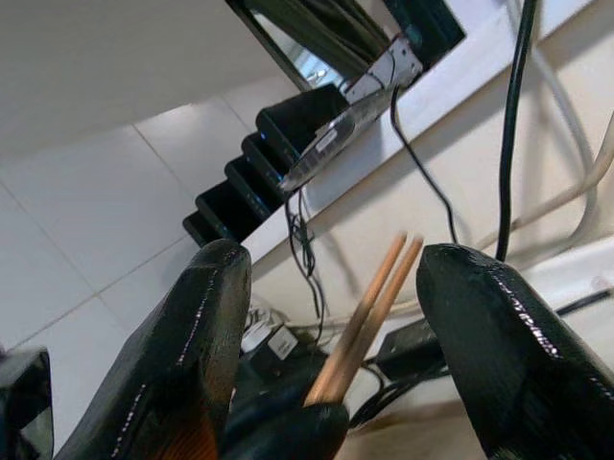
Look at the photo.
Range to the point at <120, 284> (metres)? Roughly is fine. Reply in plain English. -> The range from the camera to the point at <120, 284> is 0.71 metres.
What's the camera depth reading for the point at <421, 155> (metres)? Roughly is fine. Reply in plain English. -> From the viewpoint of this photo, the point at <421, 155> is 0.38 metres away.
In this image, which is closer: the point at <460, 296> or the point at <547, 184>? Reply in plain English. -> Looking at the point at <460, 296> and the point at <547, 184>, what sits nearer the lens is the point at <460, 296>.
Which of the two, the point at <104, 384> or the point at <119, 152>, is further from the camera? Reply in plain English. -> For the point at <104, 384> versus the point at <119, 152>, the deeper object is the point at <119, 152>.
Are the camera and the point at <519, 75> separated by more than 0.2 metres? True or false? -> true
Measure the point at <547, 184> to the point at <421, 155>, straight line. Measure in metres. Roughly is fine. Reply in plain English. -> The 3D distance between the point at <547, 184> and the point at <421, 155> comes to 0.11 metres.
